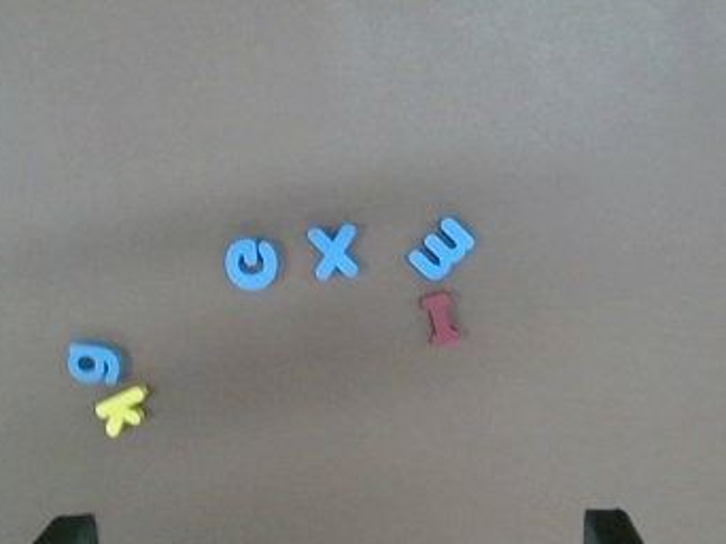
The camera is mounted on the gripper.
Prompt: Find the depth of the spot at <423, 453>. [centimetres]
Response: 52.8 centimetres

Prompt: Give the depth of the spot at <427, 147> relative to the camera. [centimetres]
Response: 48.9 centimetres

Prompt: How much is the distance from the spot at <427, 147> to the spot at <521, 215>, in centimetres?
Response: 7.0 centimetres

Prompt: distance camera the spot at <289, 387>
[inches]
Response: 20.7 inches

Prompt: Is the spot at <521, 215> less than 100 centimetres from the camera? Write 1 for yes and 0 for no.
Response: 1

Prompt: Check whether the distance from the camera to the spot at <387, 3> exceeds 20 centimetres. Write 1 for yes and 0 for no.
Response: 1

